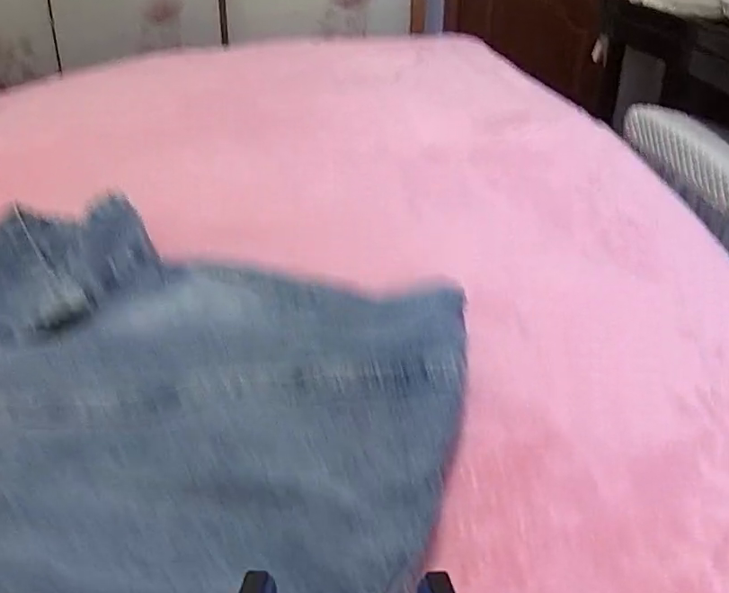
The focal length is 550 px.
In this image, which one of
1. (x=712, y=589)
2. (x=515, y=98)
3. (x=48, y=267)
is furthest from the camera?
(x=515, y=98)

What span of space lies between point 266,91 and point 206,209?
462mm

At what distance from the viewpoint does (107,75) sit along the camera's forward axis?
1216 millimetres

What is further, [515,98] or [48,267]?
[515,98]

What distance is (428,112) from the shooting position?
2.279ft

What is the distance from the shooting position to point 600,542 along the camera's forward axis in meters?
0.202

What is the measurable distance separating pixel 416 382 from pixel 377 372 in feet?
0.069

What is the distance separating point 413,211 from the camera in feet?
1.452

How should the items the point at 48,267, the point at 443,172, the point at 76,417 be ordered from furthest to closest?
the point at 443,172, the point at 48,267, the point at 76,417

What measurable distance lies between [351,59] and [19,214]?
827 mm

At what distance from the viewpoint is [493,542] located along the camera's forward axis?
205 millimetres

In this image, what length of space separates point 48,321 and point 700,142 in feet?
4.236

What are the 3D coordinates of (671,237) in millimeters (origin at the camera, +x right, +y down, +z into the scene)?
(269, -68, 434)

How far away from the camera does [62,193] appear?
21.53 inches

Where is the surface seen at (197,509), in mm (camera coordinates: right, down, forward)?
(-71, 87, 209)

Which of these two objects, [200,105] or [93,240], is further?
[200,105]

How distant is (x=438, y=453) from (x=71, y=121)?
0.915 metres

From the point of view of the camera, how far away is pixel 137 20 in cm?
184.3

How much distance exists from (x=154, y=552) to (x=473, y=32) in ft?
9.208

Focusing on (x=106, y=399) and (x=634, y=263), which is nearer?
(x=106, y=399)

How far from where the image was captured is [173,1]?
1.820 metres

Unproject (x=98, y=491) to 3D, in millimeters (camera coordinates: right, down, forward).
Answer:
(-118, 80, 210)

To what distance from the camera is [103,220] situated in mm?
385
